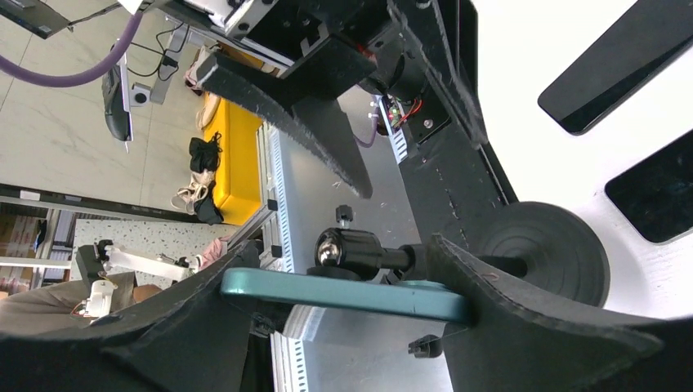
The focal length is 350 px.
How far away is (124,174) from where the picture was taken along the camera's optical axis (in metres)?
2.189

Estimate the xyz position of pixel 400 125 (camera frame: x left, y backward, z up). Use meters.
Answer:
(-0.088, -0.582, 0.122)

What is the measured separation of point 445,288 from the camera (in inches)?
4.64

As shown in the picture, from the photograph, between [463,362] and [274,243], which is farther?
[274,243]

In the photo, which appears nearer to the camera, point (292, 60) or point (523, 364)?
point (523, 364)

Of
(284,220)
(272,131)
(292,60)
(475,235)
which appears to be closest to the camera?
(292,60)

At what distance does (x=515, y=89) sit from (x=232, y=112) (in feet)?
9.077

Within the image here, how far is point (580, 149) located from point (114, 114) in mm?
705

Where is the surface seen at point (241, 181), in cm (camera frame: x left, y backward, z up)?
(82.3, -274.2, 13.5)

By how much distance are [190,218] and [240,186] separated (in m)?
0.446

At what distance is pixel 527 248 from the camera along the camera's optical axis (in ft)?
0.952

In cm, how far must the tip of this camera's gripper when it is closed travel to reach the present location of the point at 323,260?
4.2

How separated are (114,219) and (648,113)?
2.522 meters

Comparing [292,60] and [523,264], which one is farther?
[523,264]

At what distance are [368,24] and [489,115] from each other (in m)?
0.323

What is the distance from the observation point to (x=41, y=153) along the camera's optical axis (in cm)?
192.9

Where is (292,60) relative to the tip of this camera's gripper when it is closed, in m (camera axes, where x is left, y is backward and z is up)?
(0.032, -0.065, 0.102)

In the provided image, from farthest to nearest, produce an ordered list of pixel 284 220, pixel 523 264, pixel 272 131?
pixel 272 131 > pixel 284 220 > pixel 523 264

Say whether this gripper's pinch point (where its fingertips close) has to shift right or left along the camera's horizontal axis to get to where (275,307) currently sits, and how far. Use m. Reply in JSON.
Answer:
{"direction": "left", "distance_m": 0.019}

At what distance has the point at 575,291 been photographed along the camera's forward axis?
0.868 ft

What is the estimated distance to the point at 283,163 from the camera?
0.915 m

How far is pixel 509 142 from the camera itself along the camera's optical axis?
437 mm

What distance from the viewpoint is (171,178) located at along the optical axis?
2.410 meters

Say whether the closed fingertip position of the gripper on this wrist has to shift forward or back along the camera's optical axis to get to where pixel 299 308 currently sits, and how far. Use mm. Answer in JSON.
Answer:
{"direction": "back", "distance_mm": 52}

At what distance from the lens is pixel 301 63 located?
0.208 metres

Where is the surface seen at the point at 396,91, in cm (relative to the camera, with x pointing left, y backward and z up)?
(-7.8, -55.6, 16.9)

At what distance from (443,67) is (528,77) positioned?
1.071ft
